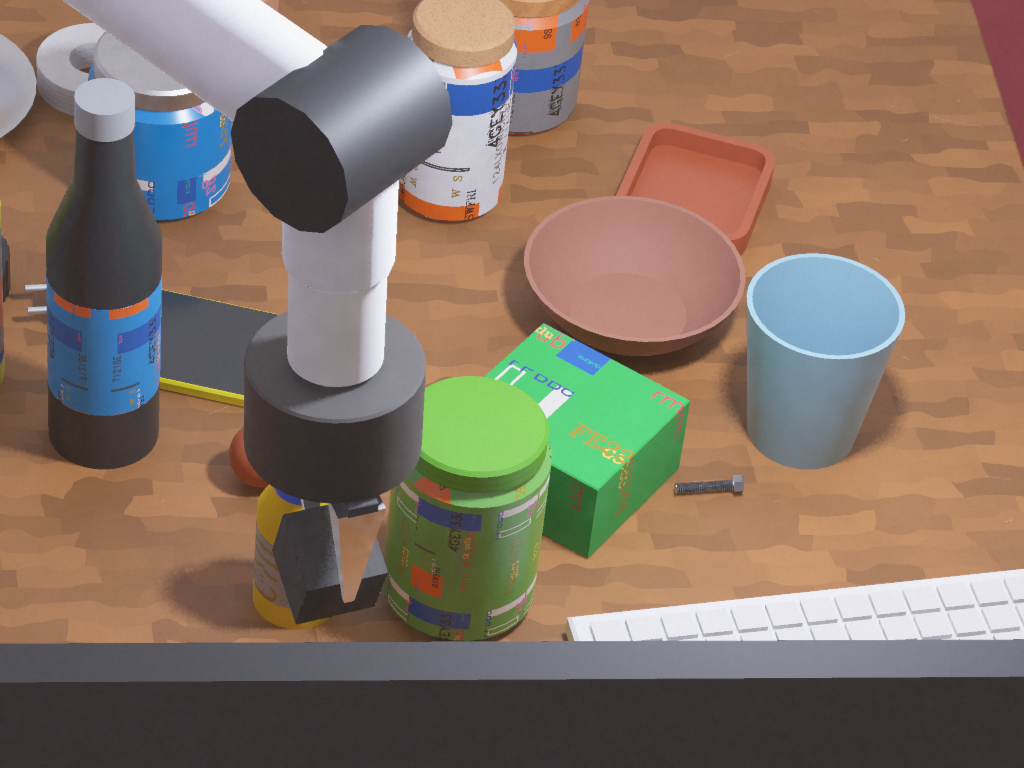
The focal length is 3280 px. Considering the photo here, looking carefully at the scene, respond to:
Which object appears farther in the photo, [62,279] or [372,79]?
[62,279]

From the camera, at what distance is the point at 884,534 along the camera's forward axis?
70.39 inches

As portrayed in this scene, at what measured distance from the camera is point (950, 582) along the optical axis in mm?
1745

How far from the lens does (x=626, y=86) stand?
2063 millimetres

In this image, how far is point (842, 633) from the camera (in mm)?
1707

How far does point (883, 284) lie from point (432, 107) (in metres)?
0.492

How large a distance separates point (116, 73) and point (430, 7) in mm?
184

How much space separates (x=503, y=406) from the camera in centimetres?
165.6

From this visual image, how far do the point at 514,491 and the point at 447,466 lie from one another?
1.51 inches

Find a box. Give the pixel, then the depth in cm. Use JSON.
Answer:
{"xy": [596, 434], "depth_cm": 174.9}

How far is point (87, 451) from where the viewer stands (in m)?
1.764

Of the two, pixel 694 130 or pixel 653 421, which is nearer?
pixel 653 421

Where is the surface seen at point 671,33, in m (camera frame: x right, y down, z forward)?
(0.102, -0.225, 2.109)

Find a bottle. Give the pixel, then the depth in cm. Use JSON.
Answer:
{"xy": [104, 293], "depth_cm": 168.7}

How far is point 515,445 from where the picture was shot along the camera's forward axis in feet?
5.366

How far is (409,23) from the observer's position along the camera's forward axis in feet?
6.864

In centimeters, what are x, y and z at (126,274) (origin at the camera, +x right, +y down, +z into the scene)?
(-19.8, -5.6, 168.3)

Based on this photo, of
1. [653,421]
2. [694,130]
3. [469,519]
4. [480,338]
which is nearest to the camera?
[469,519]

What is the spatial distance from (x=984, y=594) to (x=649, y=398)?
0.207m
